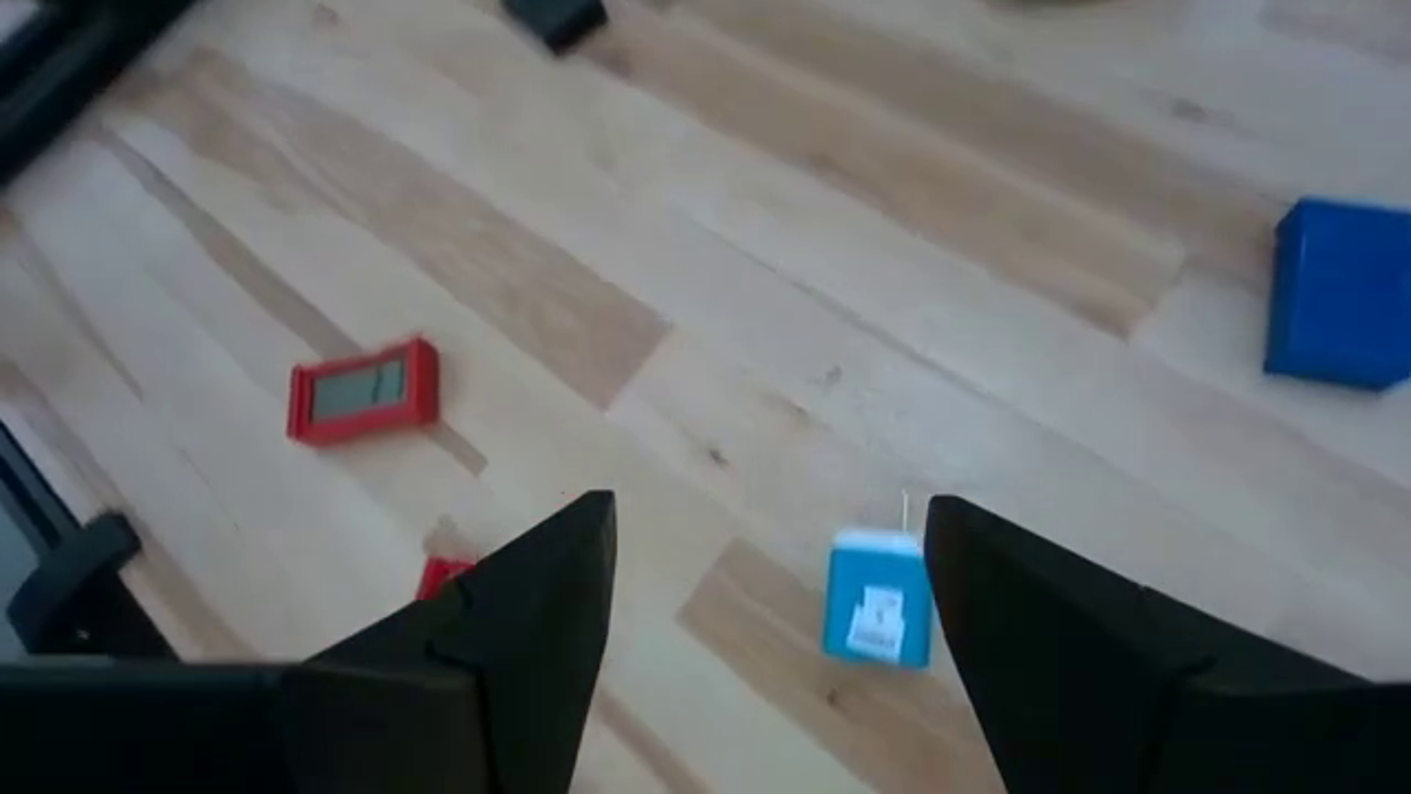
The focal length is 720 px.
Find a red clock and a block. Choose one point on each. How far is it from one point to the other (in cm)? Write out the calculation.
Red clock: at (360, 395), depth ≈ 30.5 cm
Block: at (1339, 301), depth ≈ 23.2 cm
Difference in the image plane ≈ 35.6 cm
Depth difference = 30.5 - 23.2 = 7.3 cm
Total distance = √(difference in the image plane² + depth difference²) = √(35.6² + 7.3²) = 36.3 cm
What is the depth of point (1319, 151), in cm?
26.8
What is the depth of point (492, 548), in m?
0.28
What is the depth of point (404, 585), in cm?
28.4
